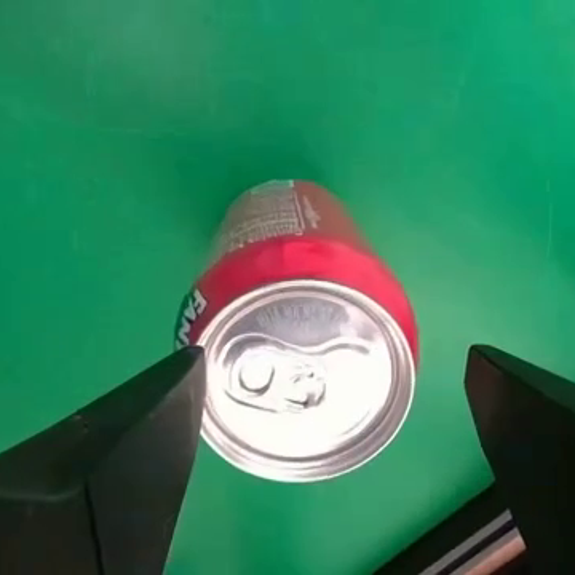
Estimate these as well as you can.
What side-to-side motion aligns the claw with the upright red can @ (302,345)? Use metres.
left by 0.009m
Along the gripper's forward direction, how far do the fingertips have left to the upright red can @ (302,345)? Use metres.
0.015m
